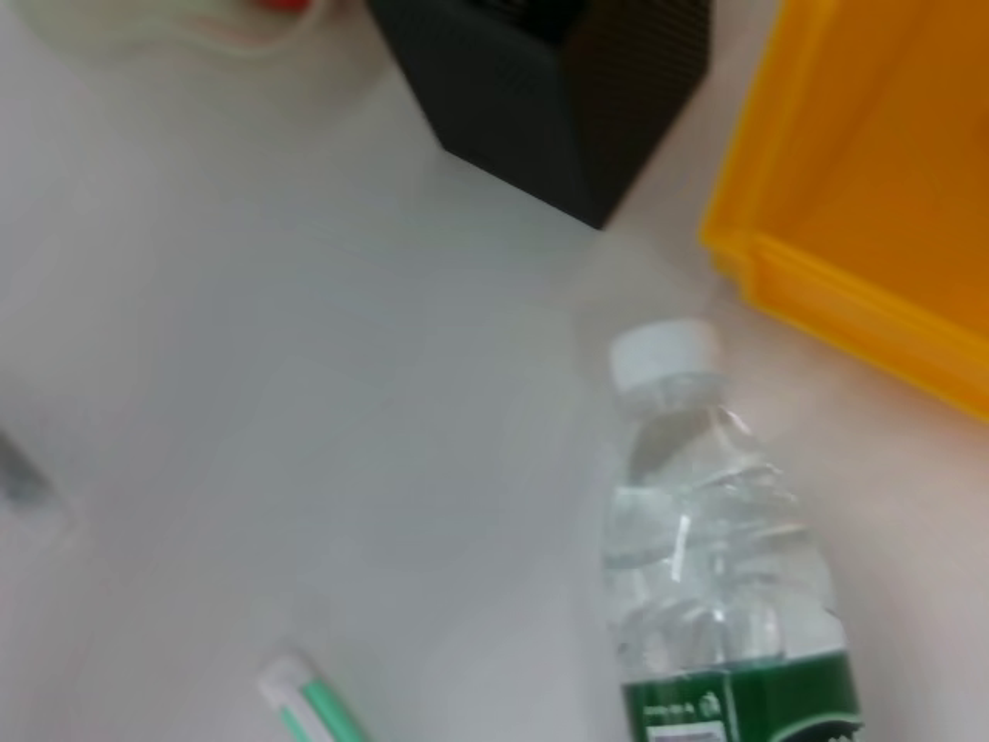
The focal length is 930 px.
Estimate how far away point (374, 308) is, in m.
0.333
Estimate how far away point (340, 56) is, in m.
0.364
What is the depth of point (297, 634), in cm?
30.7
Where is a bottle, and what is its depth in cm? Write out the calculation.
Position in the image: (722, 622)
Opposite edges: (602, 565), (803, 522)
Span in the image = √((803 − 602)² + (565 − 522)²) = 206 px
Real span ≈ 5.9 cm
Depth = focal length × real span ÷ span in the image = 930 × 5.9 ÷ 206 = 26.6 cm
